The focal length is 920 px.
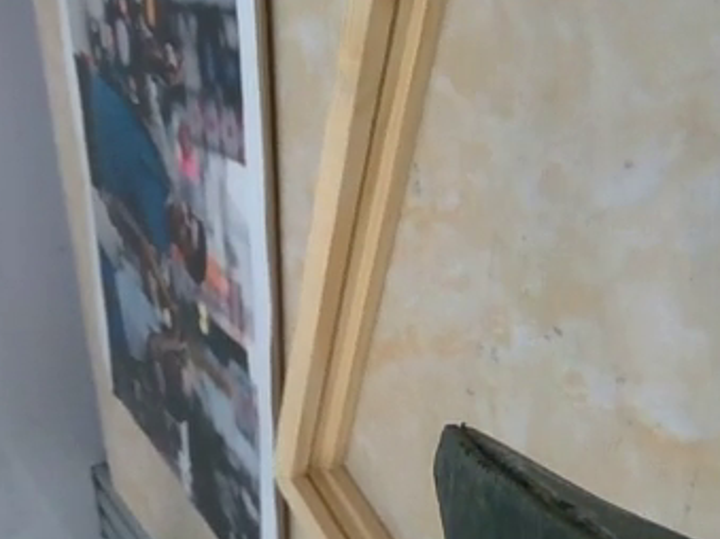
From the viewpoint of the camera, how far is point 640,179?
216 millimetres

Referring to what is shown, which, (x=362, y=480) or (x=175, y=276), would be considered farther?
(x=175, y=276)

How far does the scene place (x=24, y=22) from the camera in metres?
0.738

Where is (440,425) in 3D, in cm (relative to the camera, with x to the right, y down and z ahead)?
(2.5, 5.0, 30.3)

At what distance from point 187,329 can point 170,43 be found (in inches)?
5.99

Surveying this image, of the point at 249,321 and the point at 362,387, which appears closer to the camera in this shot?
the point at 362,387

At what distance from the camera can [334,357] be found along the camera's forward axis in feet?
1.114

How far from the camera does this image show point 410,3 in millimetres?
263

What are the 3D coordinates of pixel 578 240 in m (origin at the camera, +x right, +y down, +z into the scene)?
(0.051, -0.007, 0.235)

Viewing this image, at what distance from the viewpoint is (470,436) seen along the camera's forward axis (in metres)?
0.142

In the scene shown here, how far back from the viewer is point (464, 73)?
26.0cm

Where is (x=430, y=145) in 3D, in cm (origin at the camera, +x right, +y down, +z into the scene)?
(1.9, -3.6, 27.9)

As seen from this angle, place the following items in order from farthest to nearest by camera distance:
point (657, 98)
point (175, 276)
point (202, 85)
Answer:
point (175, 276), point (202, 85), point (657, 98)

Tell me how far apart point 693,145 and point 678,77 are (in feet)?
0.046

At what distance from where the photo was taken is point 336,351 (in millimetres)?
337

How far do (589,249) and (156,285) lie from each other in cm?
34.6

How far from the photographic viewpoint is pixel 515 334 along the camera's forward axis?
0.262m

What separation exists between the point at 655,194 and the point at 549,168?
0.032 meters

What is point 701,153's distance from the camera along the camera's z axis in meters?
0.201

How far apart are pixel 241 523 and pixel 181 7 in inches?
10.16

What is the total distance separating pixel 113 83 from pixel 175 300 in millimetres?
135

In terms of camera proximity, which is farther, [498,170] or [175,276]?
[175,276]

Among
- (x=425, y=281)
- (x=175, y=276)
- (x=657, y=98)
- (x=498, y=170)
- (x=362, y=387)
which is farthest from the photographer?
(x=175, y=276)
